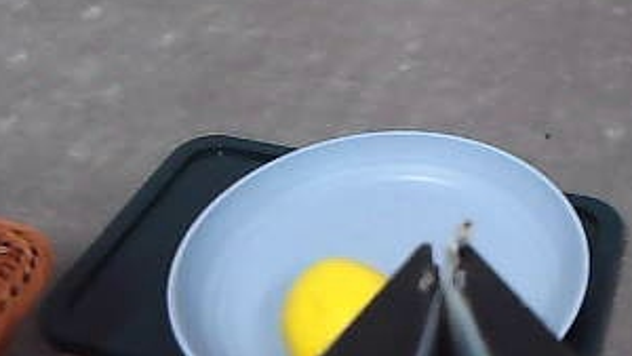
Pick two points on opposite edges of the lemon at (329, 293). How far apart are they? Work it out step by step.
Actual size: about 4.4 cm
Edges: (287, 341), (359, 261)
Size in the image = sqrt((359 - 287)^2 + (341 - 261)^2) = 108 px
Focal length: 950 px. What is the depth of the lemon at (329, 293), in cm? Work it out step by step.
Distance = focal length * actual size / size in the image = 950 * 4.4 / 108 = 38.7 cm
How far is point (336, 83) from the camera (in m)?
0.636
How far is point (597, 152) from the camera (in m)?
0.566
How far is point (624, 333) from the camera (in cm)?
45.2
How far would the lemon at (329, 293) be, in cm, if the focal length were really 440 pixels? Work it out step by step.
Distance = focal length * actual size / size in the image = 440 * 4.4 / 108 = 17.9 cm
